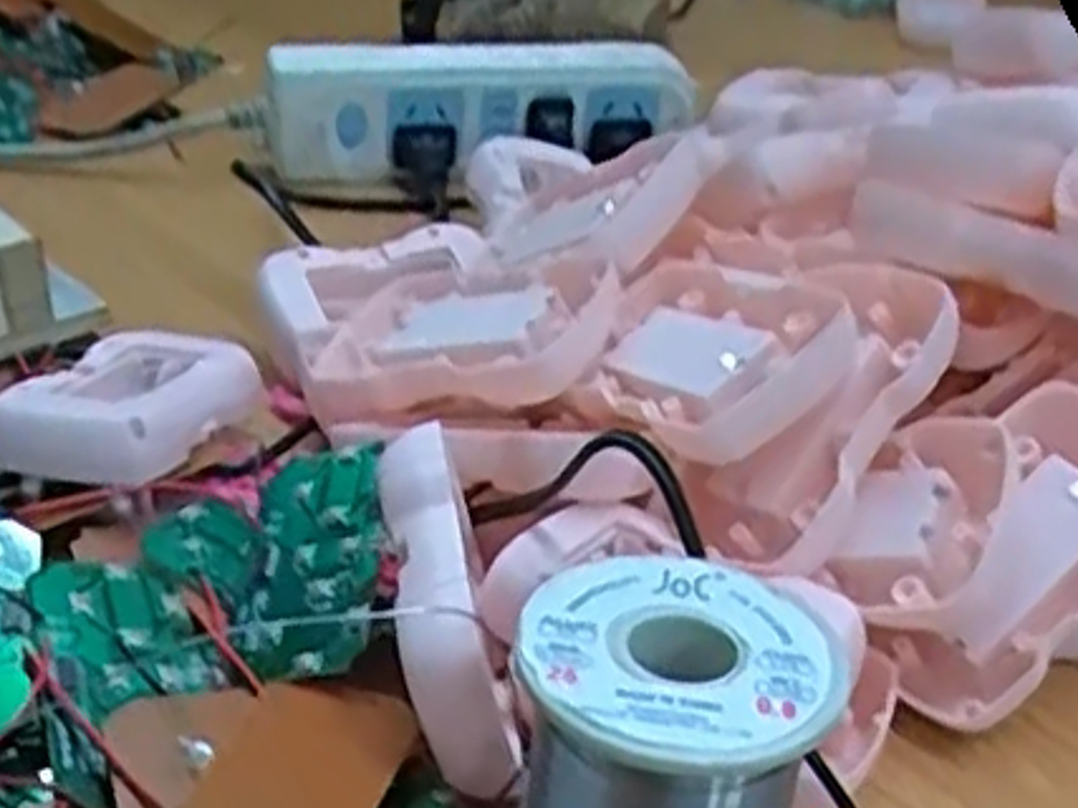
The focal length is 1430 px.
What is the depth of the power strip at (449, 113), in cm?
64.6
